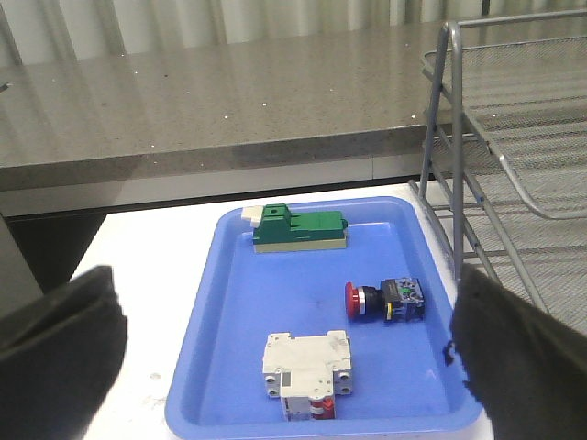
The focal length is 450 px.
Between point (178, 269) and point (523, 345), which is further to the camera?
point (178, 269)

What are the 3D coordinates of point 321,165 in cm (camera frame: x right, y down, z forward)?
(4.1, -5.2, 67.8)

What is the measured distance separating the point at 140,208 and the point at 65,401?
2.203 feet

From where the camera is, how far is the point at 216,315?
484mm

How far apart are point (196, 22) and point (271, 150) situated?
2.200 feet

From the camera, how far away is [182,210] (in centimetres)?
69.1

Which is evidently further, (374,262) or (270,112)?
(270,112)

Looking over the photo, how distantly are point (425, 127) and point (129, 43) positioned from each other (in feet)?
2.870

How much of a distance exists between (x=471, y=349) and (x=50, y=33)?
138.7cm

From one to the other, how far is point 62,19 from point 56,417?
1.334 meters

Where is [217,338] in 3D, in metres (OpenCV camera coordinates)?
(-0.079, 0.143, 0.465)

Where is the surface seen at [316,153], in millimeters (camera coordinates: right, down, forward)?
(33, -68, 663)

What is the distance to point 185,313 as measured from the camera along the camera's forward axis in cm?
50.7

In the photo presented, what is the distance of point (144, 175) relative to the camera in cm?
67.9

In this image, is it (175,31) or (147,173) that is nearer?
(147,173)

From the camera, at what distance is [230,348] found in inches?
17.84

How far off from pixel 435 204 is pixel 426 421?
33.3 centimetres

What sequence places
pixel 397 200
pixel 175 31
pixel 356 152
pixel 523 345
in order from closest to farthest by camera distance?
pixel 523 345 → pixel 397 200 → pixel 356 152 → pixel 175 31

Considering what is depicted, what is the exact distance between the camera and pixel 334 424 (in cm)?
34.4

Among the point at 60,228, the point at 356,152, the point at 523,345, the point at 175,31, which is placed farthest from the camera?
the point at 175,31

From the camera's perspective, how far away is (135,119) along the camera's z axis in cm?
77.8

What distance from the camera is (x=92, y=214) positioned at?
2.359ft

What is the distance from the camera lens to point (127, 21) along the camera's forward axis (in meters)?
1.151
